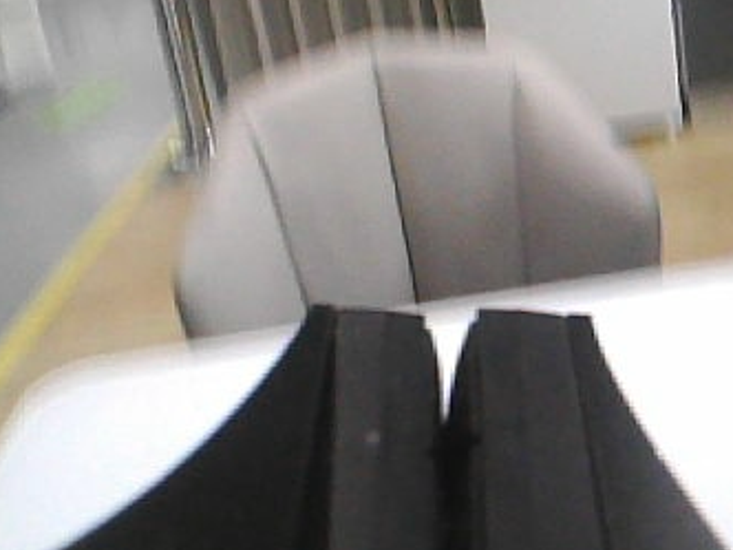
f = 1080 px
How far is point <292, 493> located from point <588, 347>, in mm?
38 mm
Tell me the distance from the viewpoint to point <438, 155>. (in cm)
116.3 cm
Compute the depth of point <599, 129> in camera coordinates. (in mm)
1113 mm
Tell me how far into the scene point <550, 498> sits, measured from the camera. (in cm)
8.5 cm
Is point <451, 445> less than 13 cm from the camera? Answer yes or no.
Yes
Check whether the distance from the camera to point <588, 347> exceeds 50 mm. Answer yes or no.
Yes
